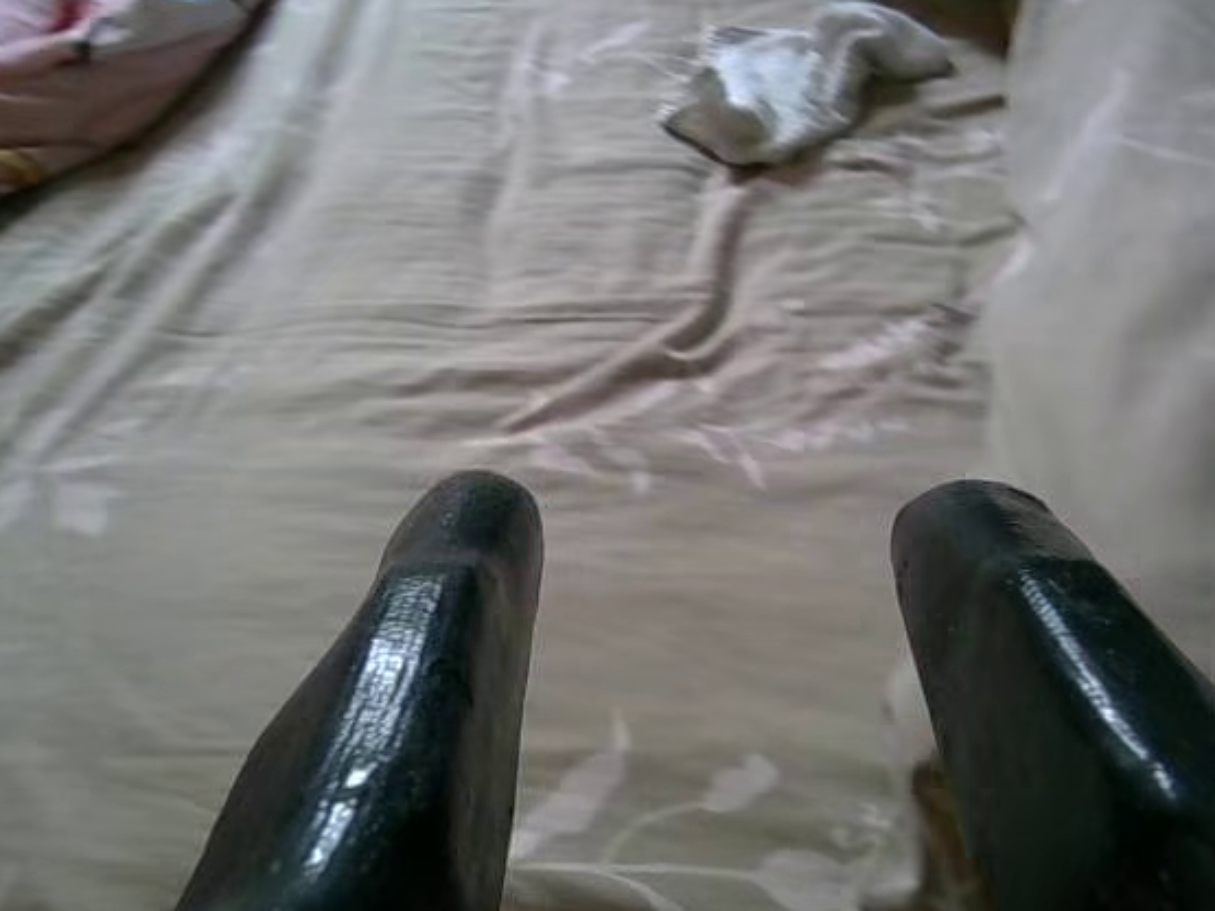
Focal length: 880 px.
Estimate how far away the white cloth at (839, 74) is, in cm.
67.6
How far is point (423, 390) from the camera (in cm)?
50.1
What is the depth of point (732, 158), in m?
0.612
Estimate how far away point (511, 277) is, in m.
0.559
